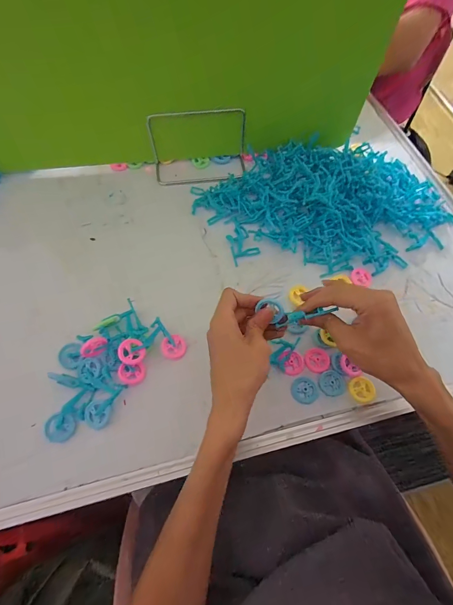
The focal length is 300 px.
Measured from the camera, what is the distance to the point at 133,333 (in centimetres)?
35.1

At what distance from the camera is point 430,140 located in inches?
54.00

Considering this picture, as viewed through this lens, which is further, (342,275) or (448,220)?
(448,220)

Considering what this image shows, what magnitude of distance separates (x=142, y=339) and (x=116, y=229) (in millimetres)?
194

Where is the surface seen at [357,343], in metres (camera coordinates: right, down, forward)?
(0.124, 0.039, 0.283)

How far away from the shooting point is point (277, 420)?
0.334 meters

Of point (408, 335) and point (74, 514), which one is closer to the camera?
point (408, 335)

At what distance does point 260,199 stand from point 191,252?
133mm

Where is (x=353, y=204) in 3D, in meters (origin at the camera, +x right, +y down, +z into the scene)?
(0.190, -0.147, 0.447)

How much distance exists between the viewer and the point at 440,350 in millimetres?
384

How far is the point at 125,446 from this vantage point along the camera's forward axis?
319 millimetres

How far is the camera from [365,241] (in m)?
0.432

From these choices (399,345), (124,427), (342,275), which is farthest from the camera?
(342,275)

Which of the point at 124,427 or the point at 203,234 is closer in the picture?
the point at 124,427

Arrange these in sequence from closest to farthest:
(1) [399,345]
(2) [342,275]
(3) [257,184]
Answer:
(1) [399,345], (2) [342,275], (3) [257,184]

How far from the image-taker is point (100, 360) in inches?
13.58

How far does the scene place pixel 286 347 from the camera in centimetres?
36.6

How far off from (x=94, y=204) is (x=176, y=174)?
0.464 feet

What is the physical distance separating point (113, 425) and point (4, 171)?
448 millimetres

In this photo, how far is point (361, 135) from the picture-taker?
28.42 inches

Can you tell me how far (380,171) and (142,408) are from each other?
49.1 cm

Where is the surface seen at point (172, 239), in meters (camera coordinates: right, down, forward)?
(-0.082, -0.094, 0.449)

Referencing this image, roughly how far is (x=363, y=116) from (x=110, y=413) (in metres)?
0.804
